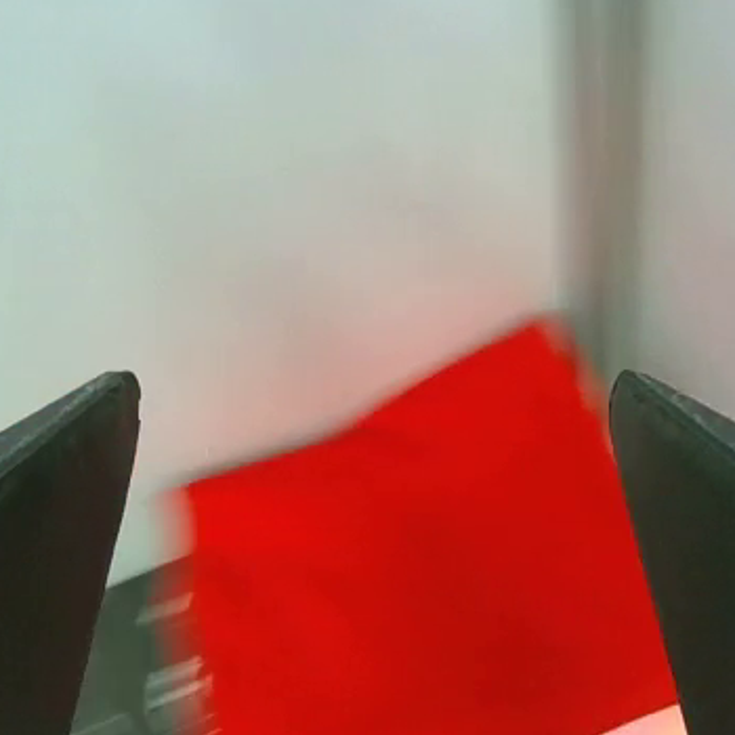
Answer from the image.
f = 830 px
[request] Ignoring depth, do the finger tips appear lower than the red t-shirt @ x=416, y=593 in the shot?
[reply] No
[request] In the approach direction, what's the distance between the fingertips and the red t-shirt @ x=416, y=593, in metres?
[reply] 0.073 metres
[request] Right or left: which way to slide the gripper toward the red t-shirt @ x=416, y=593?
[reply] Right
